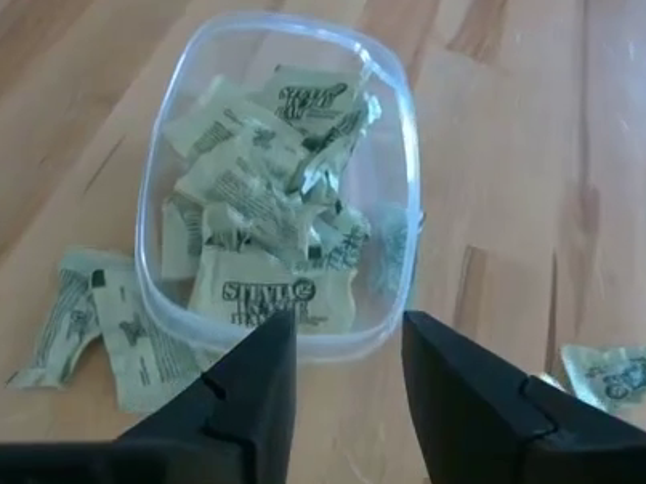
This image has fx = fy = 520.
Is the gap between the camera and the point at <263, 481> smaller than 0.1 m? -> yes
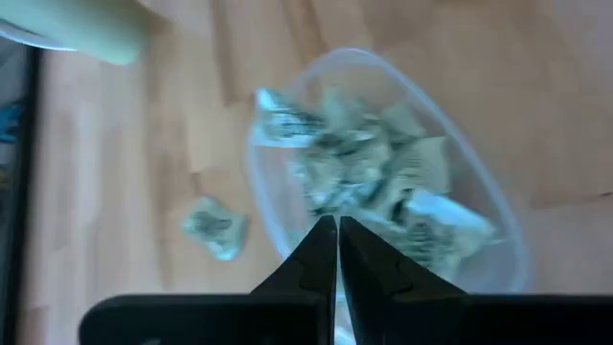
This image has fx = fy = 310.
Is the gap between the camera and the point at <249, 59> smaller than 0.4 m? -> yes
